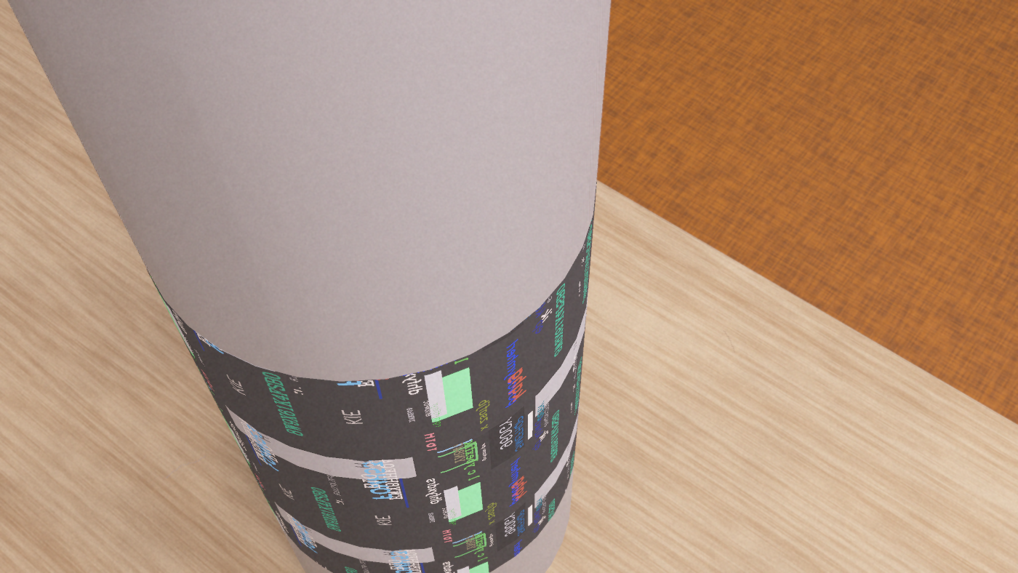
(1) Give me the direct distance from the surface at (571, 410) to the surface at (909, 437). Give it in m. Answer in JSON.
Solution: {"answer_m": 0.145}
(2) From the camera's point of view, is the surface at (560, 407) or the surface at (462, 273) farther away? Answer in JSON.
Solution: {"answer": "surface at (560, 407)"}
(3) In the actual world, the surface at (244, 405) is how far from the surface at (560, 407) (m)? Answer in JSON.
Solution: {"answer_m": 0.070}
